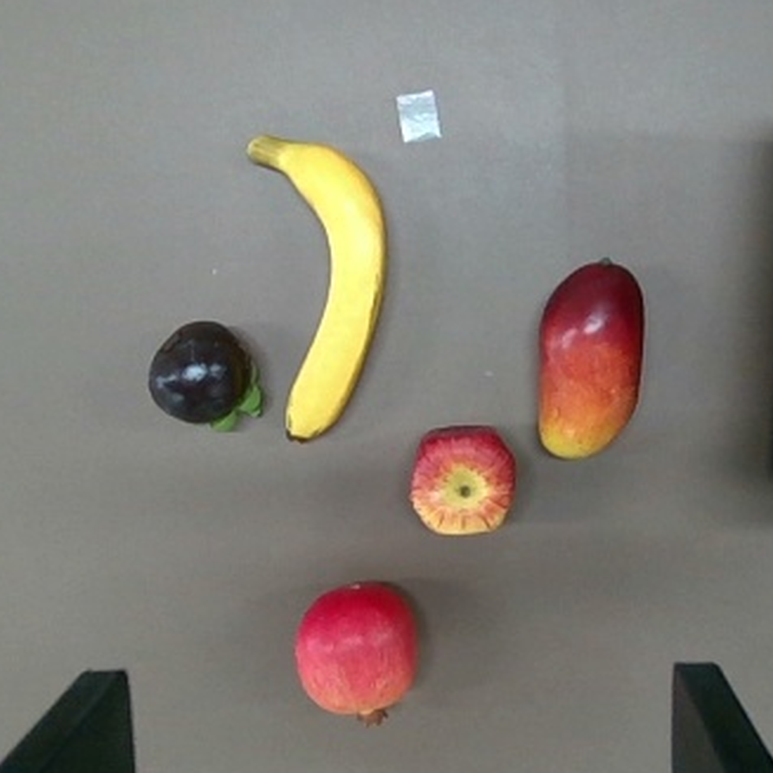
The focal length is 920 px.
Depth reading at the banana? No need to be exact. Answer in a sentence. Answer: In this image, the depth of the banana is roughly 55 cm.
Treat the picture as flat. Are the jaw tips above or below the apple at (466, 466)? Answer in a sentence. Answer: The jaw tips appear below the apple at (466, 466) in the picture.
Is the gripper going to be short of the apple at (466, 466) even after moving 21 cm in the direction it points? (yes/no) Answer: yes
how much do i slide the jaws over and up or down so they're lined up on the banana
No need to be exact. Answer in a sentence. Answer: The lateral and vertical move bringing the gripper in line with the banana is 7 cm to the left and 12 cm up.
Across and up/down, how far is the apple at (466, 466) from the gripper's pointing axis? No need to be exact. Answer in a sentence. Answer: To center the apple at (466, 466) on the tool axis, the gripper moves 1 cm to the right and 5 cm down.
